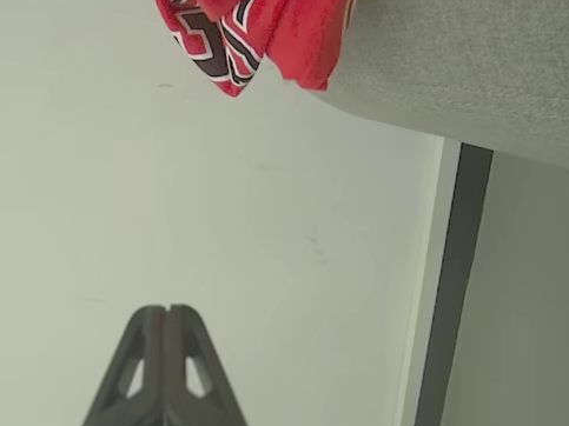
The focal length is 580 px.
- farther one between the spot at (411, 306) and the spot at (471, 7): the spot at (411, 306)
- the spot at (462, 113) distance from lens: 0.27 m
- the spot at (7, 81)–the spot at (462, 113) distance: 0.46 m
- more distant: the spot at (73, 241) or the spot at (475, 359): the spot at (475, 359)
- estimated depth of the spot at (443, 257): 0.73 m
